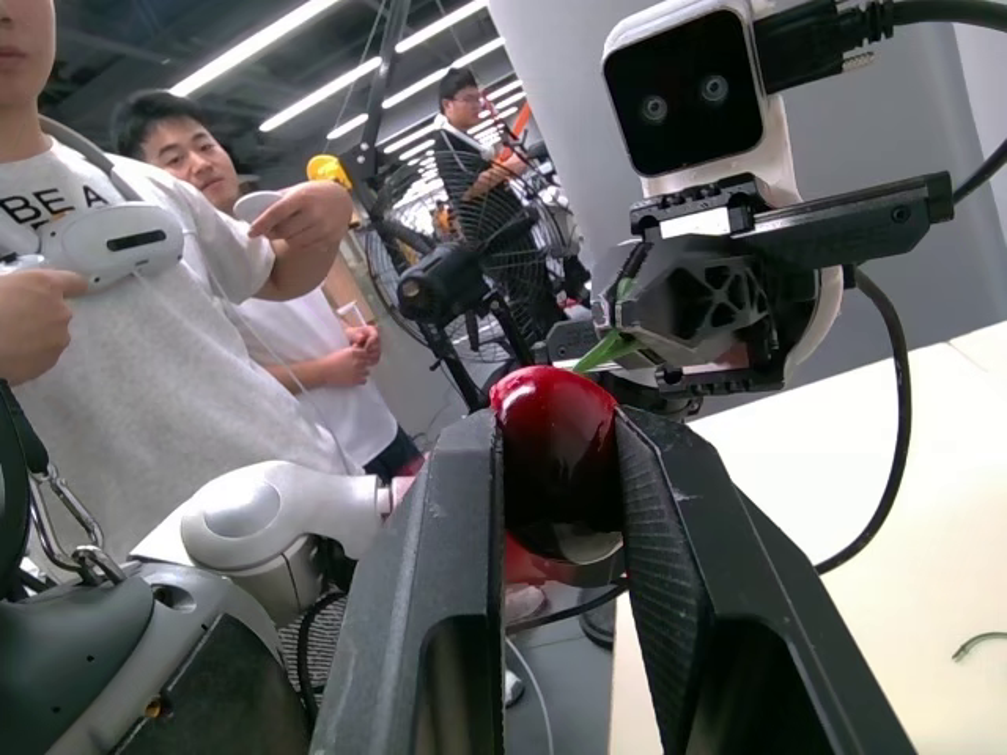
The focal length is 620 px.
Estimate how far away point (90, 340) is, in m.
0.651
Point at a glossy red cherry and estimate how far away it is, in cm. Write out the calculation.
Pixel: (554, 416)
Edge pixels: (552, 369), (560, 559)
Apparent size = √((560 − 552)² + (559 − 369)²) = 190 px
Actual size ≈ 3.0 cm
Depth = focal length × actual size ÷ apparent size = 620 × 3.0 ÷ 190 = 9.8 cm
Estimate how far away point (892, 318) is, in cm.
22.5
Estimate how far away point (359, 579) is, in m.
0.064
